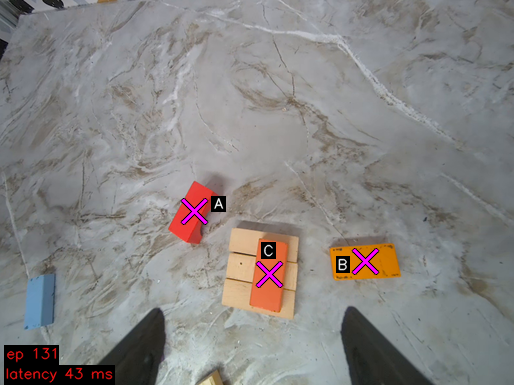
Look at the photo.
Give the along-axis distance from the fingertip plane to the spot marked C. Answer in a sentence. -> The fingertips would draw level with the spot marked C after a forward move of 9.5 centimetres.
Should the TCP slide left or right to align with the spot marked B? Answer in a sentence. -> To bring the tool in line with the spot marked B, nudge it right.
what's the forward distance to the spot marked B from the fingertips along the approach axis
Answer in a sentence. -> Ignoring sideways offset, the spot marked B is ahead of the fingertips along the tool axis by 9.6 centimetres.
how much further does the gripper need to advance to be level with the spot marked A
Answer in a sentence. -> The fingertips would draw level with the spot marked A after a forward move of 15.1 centimetres.
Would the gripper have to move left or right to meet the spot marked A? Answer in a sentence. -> Relative to the end effector, the spot marked A falls on the left.
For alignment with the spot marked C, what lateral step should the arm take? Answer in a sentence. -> Compared with the fingertips, the spot marked C sits off to the side by 1.7 centimetres right.
